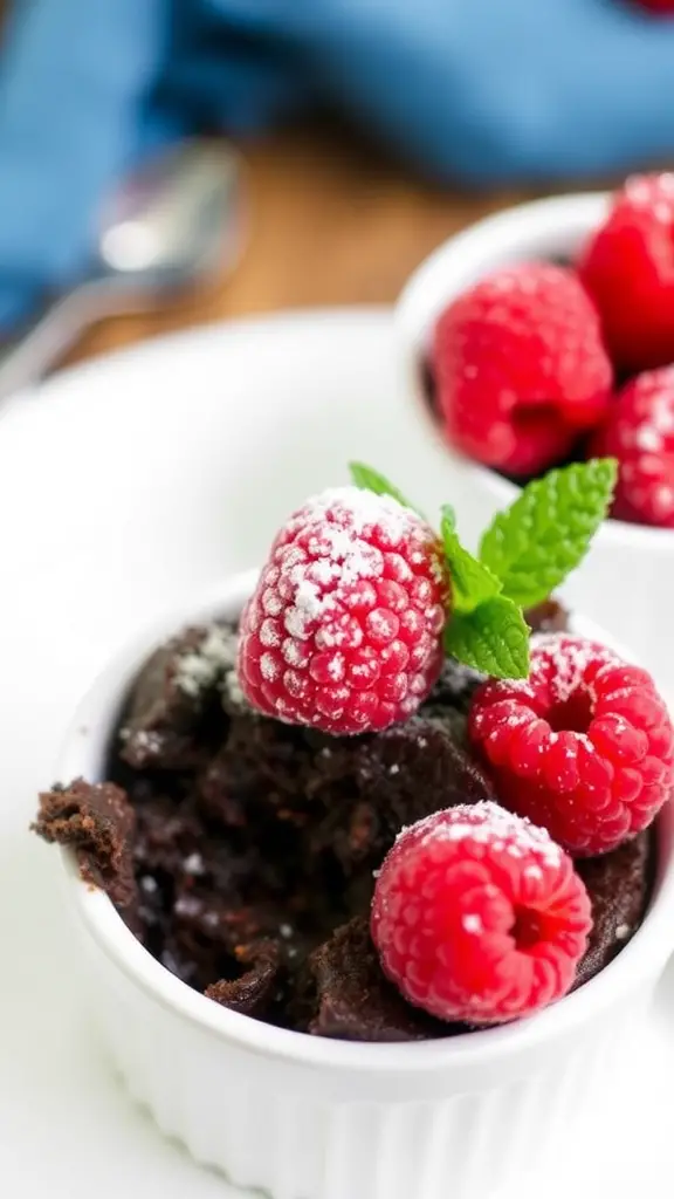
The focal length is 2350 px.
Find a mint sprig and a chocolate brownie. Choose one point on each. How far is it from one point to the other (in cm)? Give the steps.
Mint sprig: pixel (514, 559), depth ≈ 24.6 cm
Chocolate brownie: pixel (284, 841), depth ≈ 25.6 cm
Gap in the image plane ≈ 3.9 cm
Depth gap = 25.6 - 24.6 = 1.0 cm
Total distance = √(gap in the image plane² + depth gap²) = √(3.9² + 1.0²) = 4.0 cm
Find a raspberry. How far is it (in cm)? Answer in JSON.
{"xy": [345, 616], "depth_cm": 22.9}
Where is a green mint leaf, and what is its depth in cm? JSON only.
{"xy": [548, 529], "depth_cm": 24.6}
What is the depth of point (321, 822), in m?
0.249
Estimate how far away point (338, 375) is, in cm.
33.9
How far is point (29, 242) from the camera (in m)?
0.375
